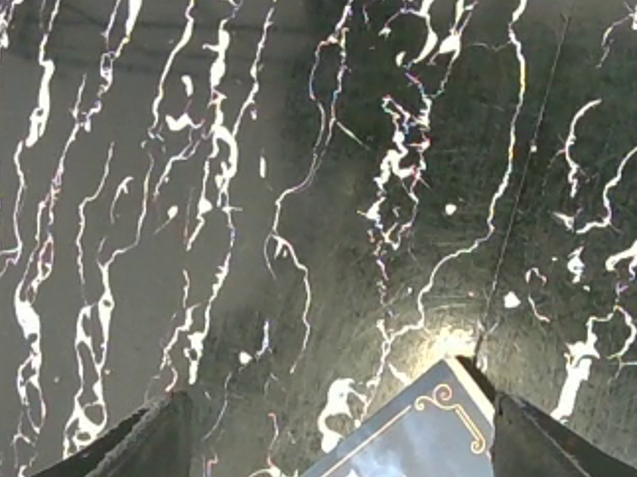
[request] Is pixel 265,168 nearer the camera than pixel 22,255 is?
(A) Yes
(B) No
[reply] (A)
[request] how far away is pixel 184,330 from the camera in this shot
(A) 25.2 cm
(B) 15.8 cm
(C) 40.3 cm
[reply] (C)
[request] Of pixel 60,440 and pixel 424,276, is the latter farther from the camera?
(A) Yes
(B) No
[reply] (B)
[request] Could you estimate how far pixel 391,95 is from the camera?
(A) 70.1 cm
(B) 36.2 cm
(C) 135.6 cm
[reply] (B)
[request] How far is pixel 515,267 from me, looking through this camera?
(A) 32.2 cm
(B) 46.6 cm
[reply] (A)
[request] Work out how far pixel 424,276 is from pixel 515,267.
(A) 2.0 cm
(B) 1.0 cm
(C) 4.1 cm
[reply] (C)
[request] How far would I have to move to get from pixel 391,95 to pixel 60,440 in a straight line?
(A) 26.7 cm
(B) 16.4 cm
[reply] (A)
